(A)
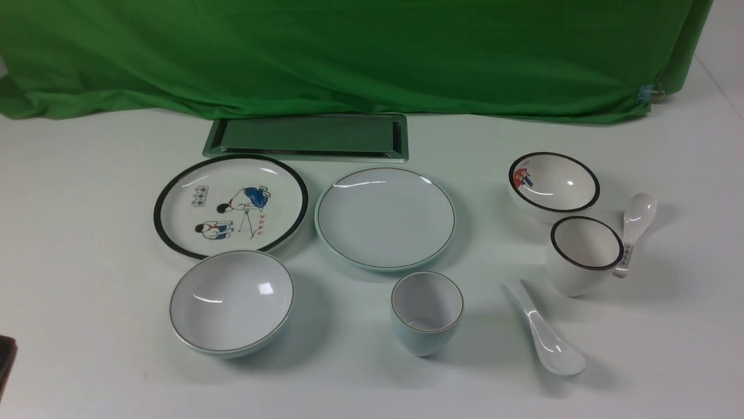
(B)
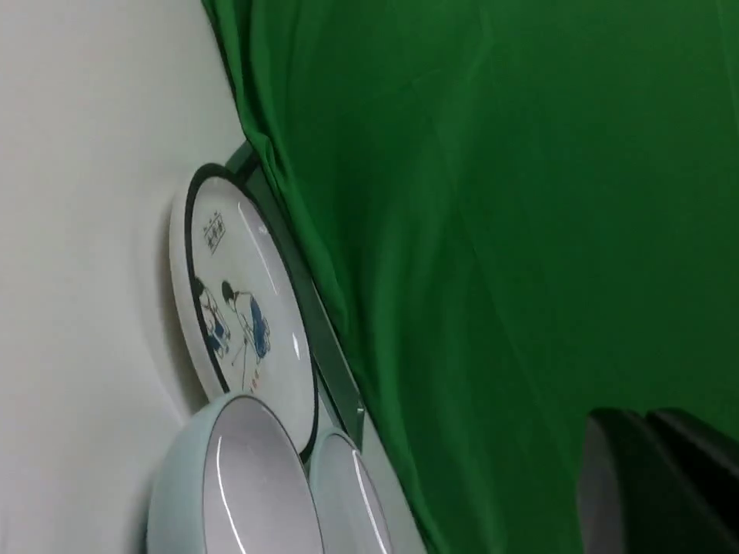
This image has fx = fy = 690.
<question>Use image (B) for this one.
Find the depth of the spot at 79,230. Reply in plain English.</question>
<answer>The depth is 32.4 cm.</answer>
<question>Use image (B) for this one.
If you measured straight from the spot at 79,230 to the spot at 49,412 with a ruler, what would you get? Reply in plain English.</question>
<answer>Approximately 9.3 cm.</answer>
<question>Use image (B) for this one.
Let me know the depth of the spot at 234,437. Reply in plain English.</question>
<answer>Its depth is about 34.7 cm.</answer>
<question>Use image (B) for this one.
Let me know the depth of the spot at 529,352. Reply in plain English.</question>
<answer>71.5 cm or so.</answer>
